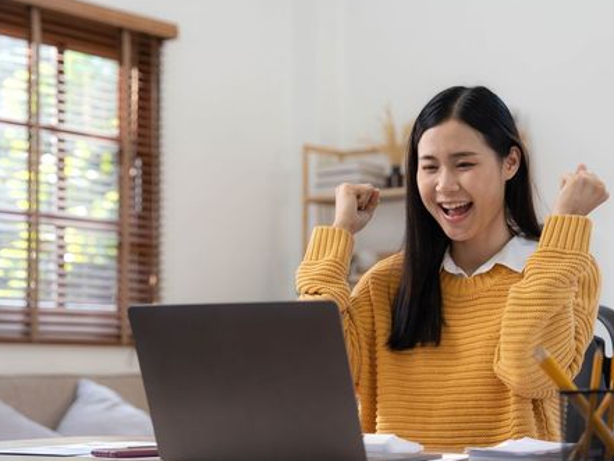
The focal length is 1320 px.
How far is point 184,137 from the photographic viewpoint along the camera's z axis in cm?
510

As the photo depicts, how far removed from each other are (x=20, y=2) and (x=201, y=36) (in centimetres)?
88

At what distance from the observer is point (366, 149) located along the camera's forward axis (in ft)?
17.0

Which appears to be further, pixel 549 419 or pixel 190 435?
pixel 549 419

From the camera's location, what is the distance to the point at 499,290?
2.14 meters

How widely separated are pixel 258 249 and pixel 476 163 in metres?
3.28

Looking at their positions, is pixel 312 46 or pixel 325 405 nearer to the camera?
pixel 325 405

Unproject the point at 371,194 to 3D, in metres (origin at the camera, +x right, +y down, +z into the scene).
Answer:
(0.11, -0.06, 2.30)

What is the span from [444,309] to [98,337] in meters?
2.77

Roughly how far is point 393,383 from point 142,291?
9.39 feet

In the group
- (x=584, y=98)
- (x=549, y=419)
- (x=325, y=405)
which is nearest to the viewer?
(x=325, y=405)

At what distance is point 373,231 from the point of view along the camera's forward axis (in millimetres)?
5314

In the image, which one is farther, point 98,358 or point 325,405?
point 98,358

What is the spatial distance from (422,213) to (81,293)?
2.67m

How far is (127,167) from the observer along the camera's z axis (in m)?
4.84

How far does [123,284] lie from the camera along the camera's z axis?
4819 millimetres

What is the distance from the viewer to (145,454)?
175 centimetres

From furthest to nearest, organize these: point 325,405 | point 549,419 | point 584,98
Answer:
point 584,98
point 549,419
point 325,405

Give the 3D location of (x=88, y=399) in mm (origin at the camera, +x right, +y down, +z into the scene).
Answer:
(-719, 554, 4351)

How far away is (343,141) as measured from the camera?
539 cm

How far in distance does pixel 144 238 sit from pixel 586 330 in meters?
3.09

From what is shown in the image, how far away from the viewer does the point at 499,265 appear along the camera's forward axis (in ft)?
7.14

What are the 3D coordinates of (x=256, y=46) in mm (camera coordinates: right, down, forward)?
(-205, -754, 5415)
